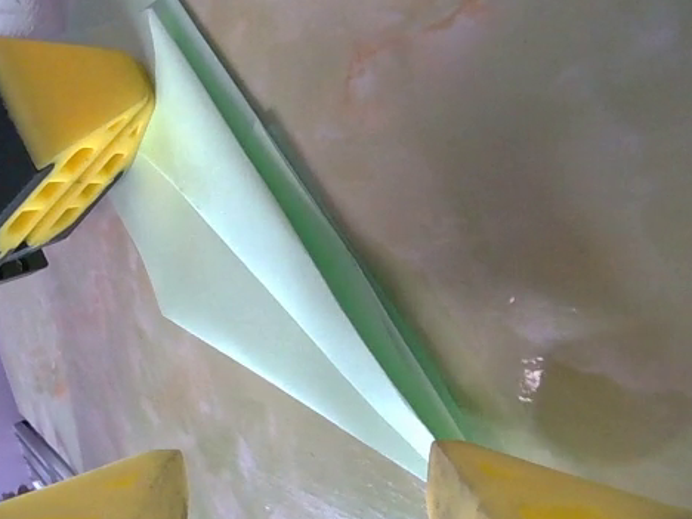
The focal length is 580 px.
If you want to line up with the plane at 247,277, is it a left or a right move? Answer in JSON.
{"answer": "left"}
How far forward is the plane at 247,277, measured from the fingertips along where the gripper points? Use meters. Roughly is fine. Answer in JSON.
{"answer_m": 0.07}
